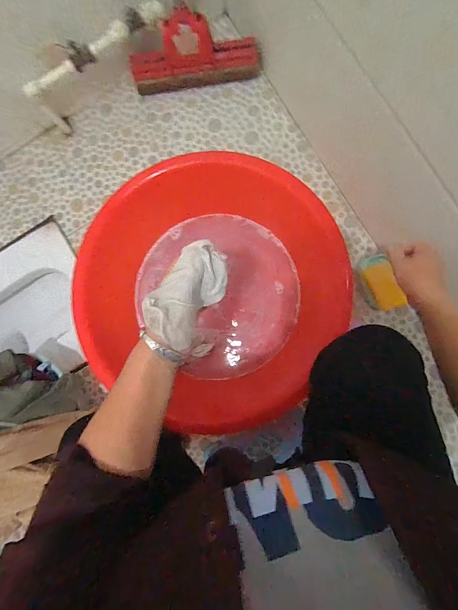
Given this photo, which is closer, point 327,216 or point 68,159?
point 327,216

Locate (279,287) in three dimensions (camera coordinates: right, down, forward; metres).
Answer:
(0.126, -0.043, 0.690)

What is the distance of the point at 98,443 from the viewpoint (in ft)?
0.857

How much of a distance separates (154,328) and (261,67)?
2.534 ft

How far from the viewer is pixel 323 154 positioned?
0.692 meters

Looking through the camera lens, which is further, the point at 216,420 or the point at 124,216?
the point at 216,420

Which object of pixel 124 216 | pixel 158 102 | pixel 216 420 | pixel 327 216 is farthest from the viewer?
pixel 158 102

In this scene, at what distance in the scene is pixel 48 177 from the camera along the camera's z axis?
0.773 metres

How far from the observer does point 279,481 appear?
0.233 metres

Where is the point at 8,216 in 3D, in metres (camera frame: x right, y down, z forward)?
(-0.616, -0.247, 0.780)

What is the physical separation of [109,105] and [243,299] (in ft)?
2.157

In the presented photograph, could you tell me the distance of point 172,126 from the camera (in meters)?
0.751

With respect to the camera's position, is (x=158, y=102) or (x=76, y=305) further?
(x=158, y=102)

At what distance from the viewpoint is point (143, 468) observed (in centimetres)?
27.7

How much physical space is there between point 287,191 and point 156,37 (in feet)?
1.603

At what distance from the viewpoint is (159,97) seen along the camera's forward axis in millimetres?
750

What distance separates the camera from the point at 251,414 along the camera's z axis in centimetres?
67.5

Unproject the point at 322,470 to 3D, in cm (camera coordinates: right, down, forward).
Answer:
(7.8, 13.8, 23.2)

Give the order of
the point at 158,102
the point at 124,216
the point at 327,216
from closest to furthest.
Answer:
the point at 327,216 → the point at 124,216 → the point at 158,102

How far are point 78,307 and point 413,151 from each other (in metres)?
0.667

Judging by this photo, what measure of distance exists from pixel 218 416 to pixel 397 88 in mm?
705

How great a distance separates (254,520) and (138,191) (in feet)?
1.944

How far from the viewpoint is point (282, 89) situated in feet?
2.294
